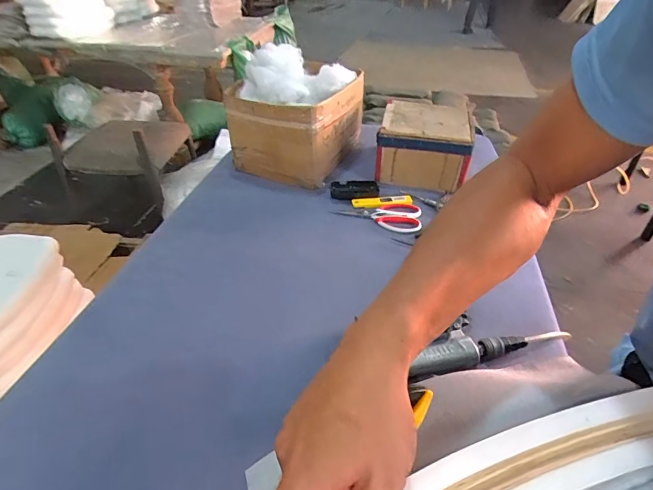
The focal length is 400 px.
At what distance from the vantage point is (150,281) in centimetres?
71.4

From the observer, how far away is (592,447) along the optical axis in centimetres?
28.6

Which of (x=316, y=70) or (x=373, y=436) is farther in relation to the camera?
(x=316, y=70)

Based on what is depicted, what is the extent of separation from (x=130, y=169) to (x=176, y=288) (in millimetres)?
1348

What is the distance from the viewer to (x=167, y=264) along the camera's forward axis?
0.749 meters

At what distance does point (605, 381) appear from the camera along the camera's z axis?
0.371 metres

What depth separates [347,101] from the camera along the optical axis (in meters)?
0.929

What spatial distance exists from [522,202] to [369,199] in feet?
1.909

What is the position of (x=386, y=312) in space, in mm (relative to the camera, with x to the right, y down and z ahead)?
(39, 43, 255)

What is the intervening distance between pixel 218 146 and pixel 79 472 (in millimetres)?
1971

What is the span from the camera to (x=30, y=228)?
1.881 m

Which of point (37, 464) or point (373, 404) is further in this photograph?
point (37, 464)

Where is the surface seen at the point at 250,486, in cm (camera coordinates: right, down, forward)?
(-6.4, 20.3, 33.3)

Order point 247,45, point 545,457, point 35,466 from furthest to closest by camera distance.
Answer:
point 247,45 > point 35,466 > point 545,457

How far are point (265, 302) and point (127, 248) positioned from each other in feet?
5.030

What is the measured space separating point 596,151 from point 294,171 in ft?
2.364

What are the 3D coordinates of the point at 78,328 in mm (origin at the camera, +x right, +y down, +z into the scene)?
(-393, 132, 626)

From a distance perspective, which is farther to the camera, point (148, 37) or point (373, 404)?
point (148, 37)

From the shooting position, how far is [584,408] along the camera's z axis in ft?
0.964

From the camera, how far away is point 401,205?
0.871 m

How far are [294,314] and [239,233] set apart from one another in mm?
250

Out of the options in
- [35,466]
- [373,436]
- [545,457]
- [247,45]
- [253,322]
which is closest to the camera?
[373,436]

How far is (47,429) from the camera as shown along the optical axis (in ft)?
1.573
